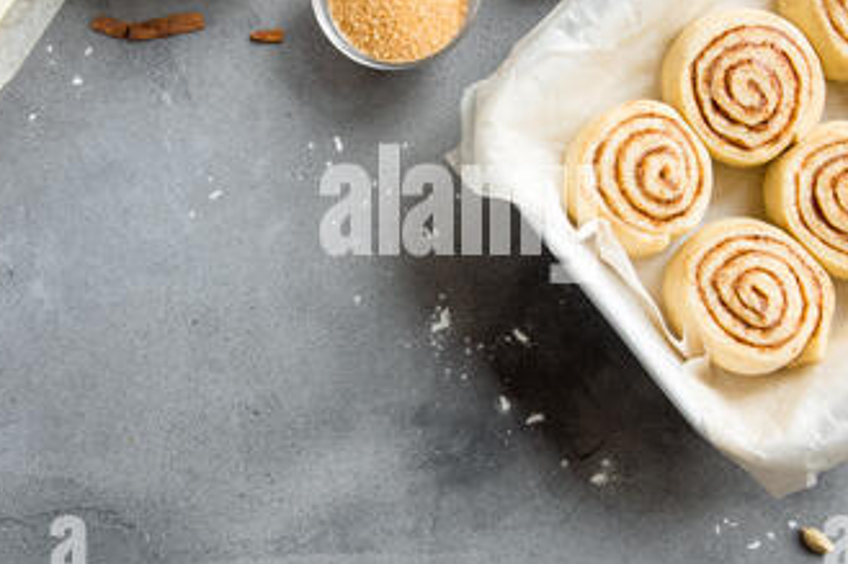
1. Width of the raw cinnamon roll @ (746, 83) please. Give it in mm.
Best guess: 62 millimeters.
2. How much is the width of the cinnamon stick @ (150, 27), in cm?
It's about 0.9 centimeters across.
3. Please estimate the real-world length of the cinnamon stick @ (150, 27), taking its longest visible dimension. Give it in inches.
I make the cinnamon stick @ (150, 27) about 1.8 inches.
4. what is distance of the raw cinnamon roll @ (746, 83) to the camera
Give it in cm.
That's 51.4 centimeters.
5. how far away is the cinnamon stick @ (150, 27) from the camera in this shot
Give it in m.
It's roughly 0.542 meters from the lens.
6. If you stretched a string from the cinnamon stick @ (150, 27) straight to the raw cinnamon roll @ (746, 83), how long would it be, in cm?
Looks like 24.3 centimeters.
